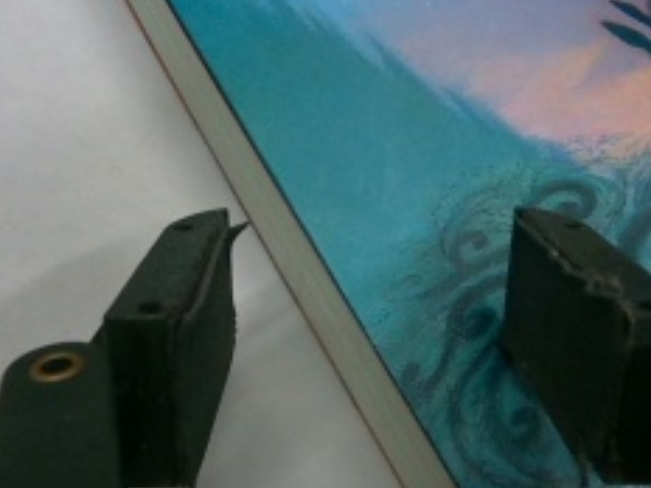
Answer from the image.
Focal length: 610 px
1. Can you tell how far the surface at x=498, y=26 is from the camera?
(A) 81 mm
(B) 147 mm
B
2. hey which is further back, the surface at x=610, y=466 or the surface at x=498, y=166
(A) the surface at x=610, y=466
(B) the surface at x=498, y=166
B
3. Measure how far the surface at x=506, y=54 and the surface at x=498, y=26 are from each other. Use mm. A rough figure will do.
9 mm.
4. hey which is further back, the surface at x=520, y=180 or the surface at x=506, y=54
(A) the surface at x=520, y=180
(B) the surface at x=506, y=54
B
